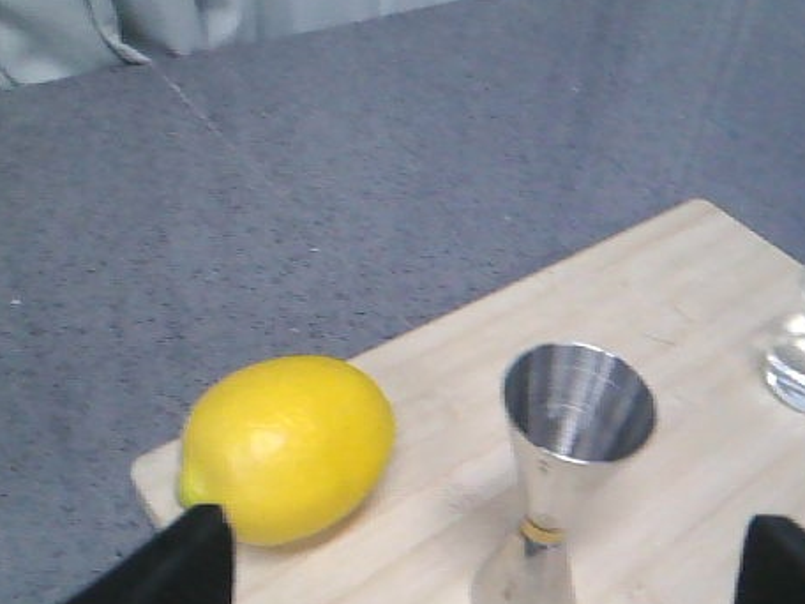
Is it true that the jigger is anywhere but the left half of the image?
yes
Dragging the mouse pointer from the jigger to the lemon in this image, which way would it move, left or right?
left
